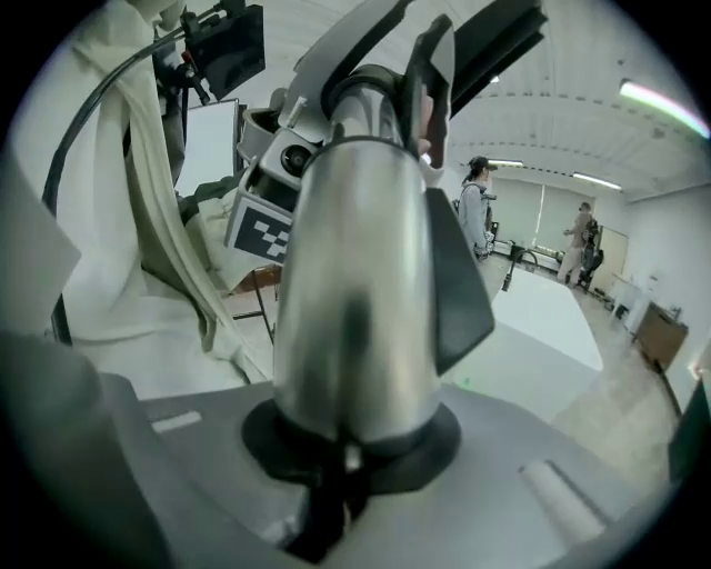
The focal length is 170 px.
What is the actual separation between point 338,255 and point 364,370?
3.6 centimetres

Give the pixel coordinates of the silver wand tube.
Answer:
[356, 279]

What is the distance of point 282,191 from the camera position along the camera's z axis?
3.13 inches

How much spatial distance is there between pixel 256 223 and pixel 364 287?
0.254 ft

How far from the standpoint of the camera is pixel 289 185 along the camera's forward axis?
0.076 meters

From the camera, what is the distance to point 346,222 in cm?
5.3

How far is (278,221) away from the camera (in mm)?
86

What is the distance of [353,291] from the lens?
0.163 ft

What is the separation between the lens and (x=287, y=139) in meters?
0.067

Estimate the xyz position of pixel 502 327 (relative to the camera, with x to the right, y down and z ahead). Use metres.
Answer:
(0.704, 0.210, 0.647)

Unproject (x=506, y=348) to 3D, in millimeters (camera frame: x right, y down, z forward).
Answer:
(746, 324, 645)

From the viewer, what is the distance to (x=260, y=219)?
82 millimetres

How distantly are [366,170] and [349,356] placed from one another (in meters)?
0.066

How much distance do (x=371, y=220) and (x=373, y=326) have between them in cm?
3.4

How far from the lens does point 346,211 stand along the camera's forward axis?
54mm
